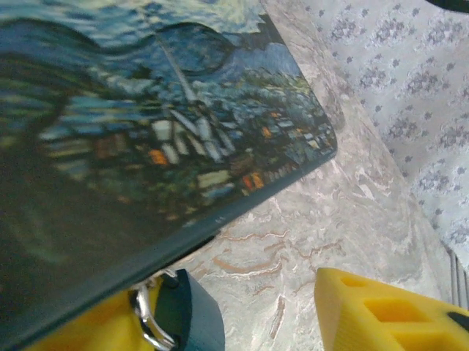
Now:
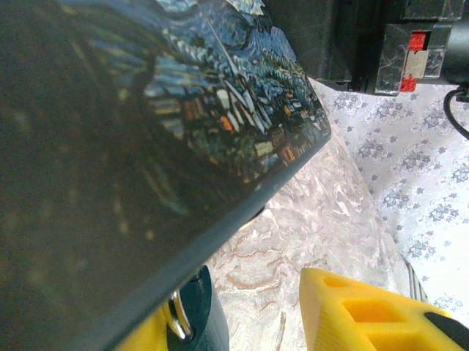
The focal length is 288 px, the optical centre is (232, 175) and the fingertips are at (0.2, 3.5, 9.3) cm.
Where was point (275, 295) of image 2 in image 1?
[273, 280]
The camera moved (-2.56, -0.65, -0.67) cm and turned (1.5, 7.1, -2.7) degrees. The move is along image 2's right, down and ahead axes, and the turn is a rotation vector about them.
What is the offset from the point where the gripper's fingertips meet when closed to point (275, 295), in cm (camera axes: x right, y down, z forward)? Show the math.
Same point in image 1: (273, 280)
Lens distortion: small
Without the rotation = (273, 280) rotated by (-1.5, -7.1, 2.7) degrees = (232, 289)
Parallax in x = 232 − 275 = -43 px
Pixels from centre = 232 − 232 = 0 px
Depth = (focal length × move right − pixels from centre × move ahead) ÷ parallax = (288 × (-2.56) − 0 × (-0.67)) ÷ (-43) = (-737.28 − 0) ÷ (-43) = -737.28 ÷ (-43) = 17.1 cm
Right of the camera = (x − centre x) × depth ÷ focal length = (275 − 232) × 17.1 ÷ 288 = 2.6 cm
Down from the camera = (y − centre y) × depth ÷ focal length = (295 − 175) × 17.1 ÷ 288 = 7.1 cm
From the fingertips = (right, down, depth) − fingertips = (2.6, 7.1, 17.1) − (0.2, 3.5, 9.3) = (2.4, 3.6, 7.8) cm
If I closed now, would that point be between the fingertips? no
